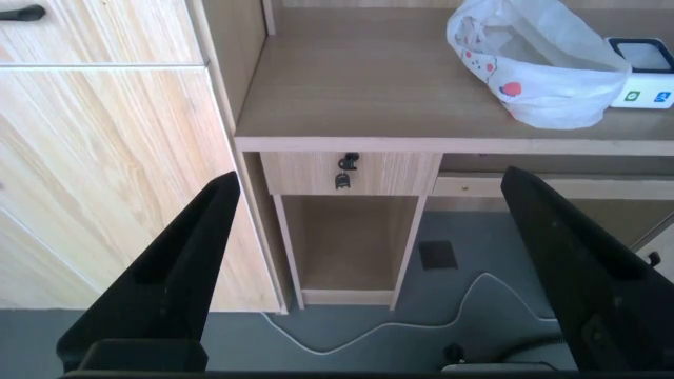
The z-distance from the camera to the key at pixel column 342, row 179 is 0.564m.
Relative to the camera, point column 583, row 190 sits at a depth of 0.604m.
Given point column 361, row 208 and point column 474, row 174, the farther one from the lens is point column 361, row 208.
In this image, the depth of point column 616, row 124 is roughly 0.533m.
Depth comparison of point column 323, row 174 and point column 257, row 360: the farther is point column 257, row 360.
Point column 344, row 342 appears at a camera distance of 1.030m.
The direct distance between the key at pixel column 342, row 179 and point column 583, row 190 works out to 0.427m.
